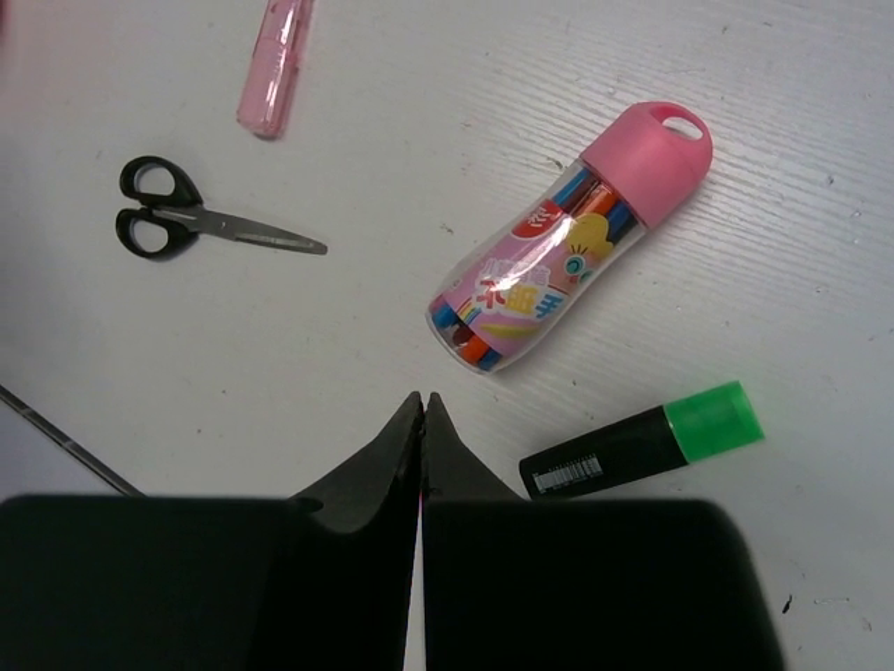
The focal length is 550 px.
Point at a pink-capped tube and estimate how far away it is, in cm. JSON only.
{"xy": [266, 104], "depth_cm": 30.3}
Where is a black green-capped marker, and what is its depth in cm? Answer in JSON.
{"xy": [668, 436], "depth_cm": 23.2}
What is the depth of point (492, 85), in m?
0.265
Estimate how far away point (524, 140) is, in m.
0.261
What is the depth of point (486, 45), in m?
0.264
